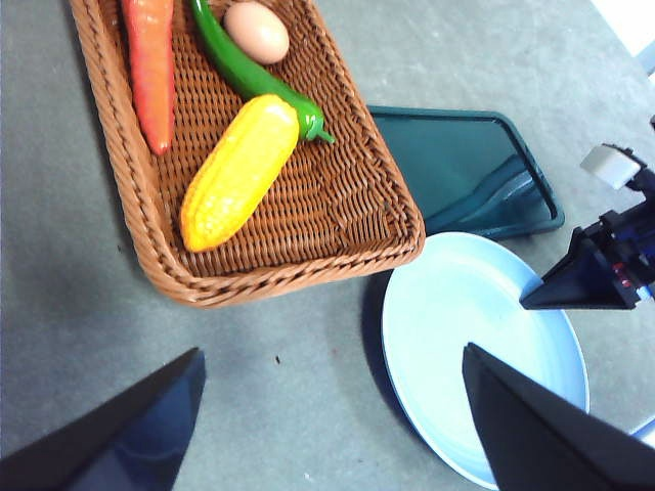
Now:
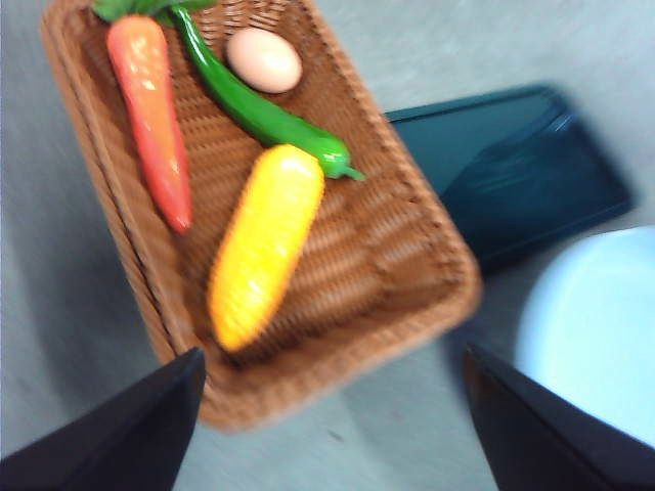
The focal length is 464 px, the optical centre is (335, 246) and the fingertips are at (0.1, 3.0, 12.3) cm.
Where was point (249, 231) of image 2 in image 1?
[229, 155]
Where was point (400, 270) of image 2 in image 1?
[355, 226]
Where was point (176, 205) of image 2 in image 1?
[160, 129]
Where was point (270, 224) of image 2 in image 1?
[250, 152]
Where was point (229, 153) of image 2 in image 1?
[214, 103]
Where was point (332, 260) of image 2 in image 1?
[296, 210]
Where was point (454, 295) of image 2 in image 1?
[402, 242]
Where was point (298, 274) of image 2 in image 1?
[263, 214]
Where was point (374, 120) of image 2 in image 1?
[351, 93]
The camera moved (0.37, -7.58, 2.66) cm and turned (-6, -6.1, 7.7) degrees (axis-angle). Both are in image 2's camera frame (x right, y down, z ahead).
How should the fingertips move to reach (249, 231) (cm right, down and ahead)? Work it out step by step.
In image 1: (229, 155)
Lens distortion: small
Without the rotation = (229, 155) rotated by (6, 6.1, -7.7) degrees = (263, 118)
Disparity in y = 118 - 231 = -113 px
Pixels from centre = 118 - 246 = -128 px
Depth = (focal length * move down - pixels from centre * move ahead) / disparity = (464 * (-7.58) - (-128) * 2.66) / (-113) = (-3517.12 - (-340.48)) / (-113) = -3176.64 / (-113) = 28.1 cm
Right of the camera = (x - centre x) * depth / focal length = (249 - 335) * 28.1 / 464 = -5.2 cm
Down from the camera = (y - centre y) * depth / focal length = (231 - 246) * 28.1 / 464 = -0.9 cm
Offset = (right, down, depth) - fingertips = (-5.2, -0.9, 28.1) - (0.1, 3.0, 12.3) = (-5.3, -3.9, 15.8) cm
Between the fingers? no
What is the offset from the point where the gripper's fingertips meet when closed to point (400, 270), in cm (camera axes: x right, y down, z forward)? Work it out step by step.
In image 1: (355, 226)
Lens distortion: small
Without the rotation = (355, 226) rotated by (6, 6.1, -7.7) degrees = (399, 171)
Disparity in y = 171 - 270 = -99 px
Pixels from centre = 171 - 246 = -75 px
Depth = (focal length * move down - pixels from centre * move ahead) / disparity = (464 * (-7.58) - (-75) * 2.66) / (-99) = (-3517.12 - (-199.5)) / (-99) = -3317.62 / (-99) = 33.5 cm
Right of the camera = (x - centre x) * depth / focal length = (400 - 335) * 33.5 / 464 = 4.7 cm
Down from the camera = (y - centre y) * depth / focal length = (270 - 246) * 33.5 / 464 = 1.7 cm
Offset = (right, down, depth) - fingertips = (4.7, 1.7, 33.5) - (0.1, 3.0, 12.3) = (4.6, -1.3, 21.2) cm
Between the fingers? no
